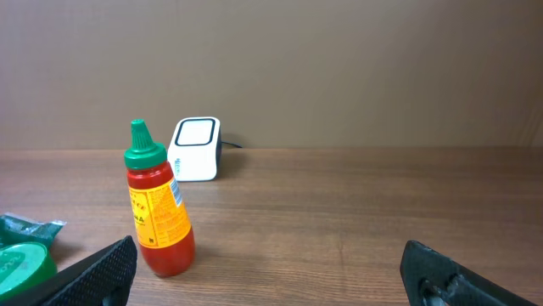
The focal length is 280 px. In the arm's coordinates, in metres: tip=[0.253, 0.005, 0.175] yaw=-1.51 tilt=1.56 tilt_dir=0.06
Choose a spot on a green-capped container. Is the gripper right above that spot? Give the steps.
Green-capped container: at (27, 263)
Going straight down, the gripper lands: below the picture
Offset right in the picture ≈ -0.214 m
Offset up in the picture ≈ 0.101 m
Picture right, in the arm's axes = (cos(yaw), sin(yaw)) = (cos(-1.51), sin(-1.51)) = (0.061, -0.998)
Picture up, in the arm's axes = (-sin(yaw), cos(yaw)) = (0.998, 0.061)
Move = offset right × picture right + offset up × picture up = -0.214 × (0.061, -0.998) + 0.101 × (0.998, 0.061) = (0.088, 0.220) m
Target = tip + move = (0.253, 0.005) + (0.088, 0.220) = (0.341, 0.225) m
Distance to move = √(0.088² + 0.220²) = 0.237 m
Lined up (within 0.02 m)? 0.237 ≥ 0.02, so no
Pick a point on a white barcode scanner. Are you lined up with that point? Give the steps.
White barcode scanner: at (195, 144)
Going straight down, the gripper lands: below the picture
Offset right in the picture ≈ -0.145 m
Offset up in the picture ≈ 0.401 m
Picture right, in the arm's axes = (cos(yaw), sin(yaw)) = (cos(-1.51), sin(-1.51)) = (0.061, -0.998)
Picture up, in the arm's axes = (-sin(yaw), cos(yaw)) = (0.998, 0.061)
Move = offset right × picture right + offset up × picture up = -0.145 × (0.061, -0.998) + 0.401 × (0.998, 0.061) = (0.391, 0.169) m
Target = tip + move = (0.253, 0.005) + (0.391, 0.169) = (0.644, 0.174) m
Distance to move = √(0.391² + 0.169²) = 0.426 m
Lined up (within 0.02 m)? 0.426 ≥ 0.02, so no
